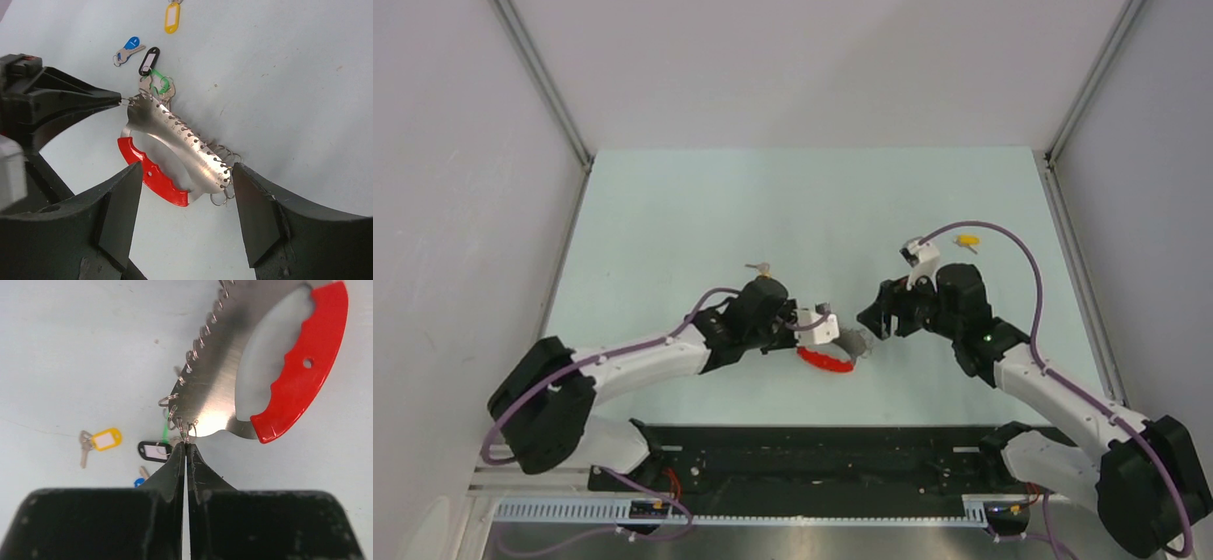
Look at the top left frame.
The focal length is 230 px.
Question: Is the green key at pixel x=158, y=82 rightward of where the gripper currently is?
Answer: no

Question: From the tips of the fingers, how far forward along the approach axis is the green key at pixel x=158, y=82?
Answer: 7.3 in

